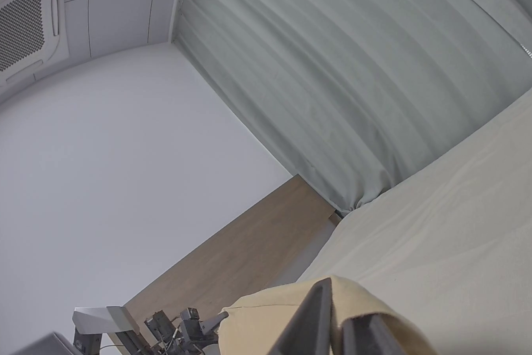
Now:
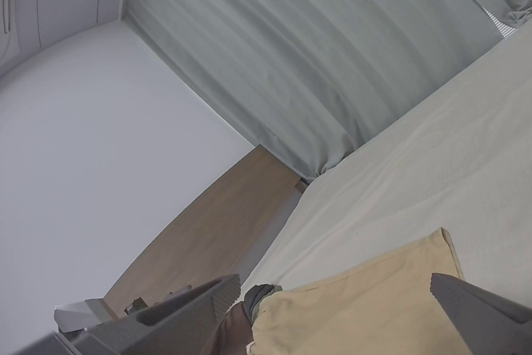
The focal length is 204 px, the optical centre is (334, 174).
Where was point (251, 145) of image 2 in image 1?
[289, 175]
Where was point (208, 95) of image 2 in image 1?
[251, 123]
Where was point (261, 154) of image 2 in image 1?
[298, 183]
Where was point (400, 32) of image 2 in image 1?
[441, 72]
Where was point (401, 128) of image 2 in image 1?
[441, 169]
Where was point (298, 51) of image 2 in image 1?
[341, 88]
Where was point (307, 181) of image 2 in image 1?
[341, 214]
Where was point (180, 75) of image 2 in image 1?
[226, 101]
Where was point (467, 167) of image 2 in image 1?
[511, 220]
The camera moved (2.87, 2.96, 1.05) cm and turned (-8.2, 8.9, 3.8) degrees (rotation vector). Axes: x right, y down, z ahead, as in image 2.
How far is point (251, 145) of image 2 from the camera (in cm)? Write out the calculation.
Same point in image 1: (289, 175)
Lens distortion: small
Corrected for the turn = (289, 175) rotated by (8.2, -8.9, -3.8) degrees = (253, 149)
Shift in y = 149 − 145 = 4 px, too small to triangulate
Estimated depth ≈ 146.1 cm
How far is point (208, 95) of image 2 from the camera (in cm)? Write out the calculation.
Same point in image 1: (251, 123)
Lens distortion: too large to triangulate
Estimated depth ≈ 129.0 cm
